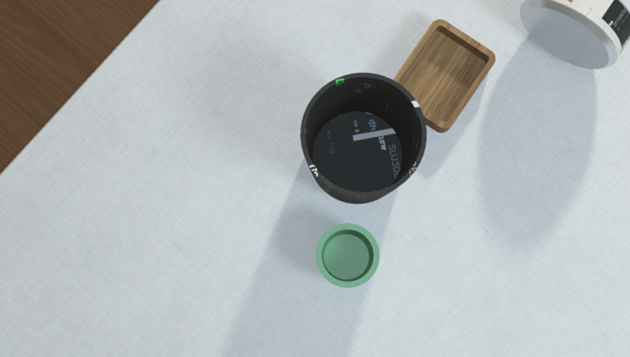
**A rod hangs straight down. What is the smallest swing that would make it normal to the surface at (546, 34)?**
90°

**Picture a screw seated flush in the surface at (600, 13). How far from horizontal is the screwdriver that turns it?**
78°

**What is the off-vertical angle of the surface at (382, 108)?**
3°

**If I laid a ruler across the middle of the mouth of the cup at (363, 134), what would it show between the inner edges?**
3 inches

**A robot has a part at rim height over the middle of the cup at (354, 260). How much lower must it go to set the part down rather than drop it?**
1 inch

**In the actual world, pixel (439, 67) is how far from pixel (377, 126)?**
3 inches

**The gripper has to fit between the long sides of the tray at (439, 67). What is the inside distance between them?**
2 inches

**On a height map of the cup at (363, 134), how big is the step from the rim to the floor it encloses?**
4 inches

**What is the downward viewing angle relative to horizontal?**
82°

